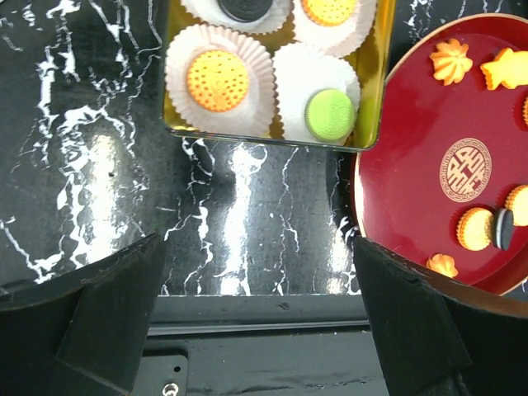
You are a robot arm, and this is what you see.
Best lateral move for the gripper to line up with the red plate @ (450, 153): right.
The answer for where the gold tin @ (369, 61) is vertically in the image relative to the red plate @ (450, 153) is up.
In the frame, the gold emblem relative to the gold tin @ (369, 61) is on the right.
In image terms, the vertical direction the gold tin @ (369, 61) must move to reach the gold emblem is down.
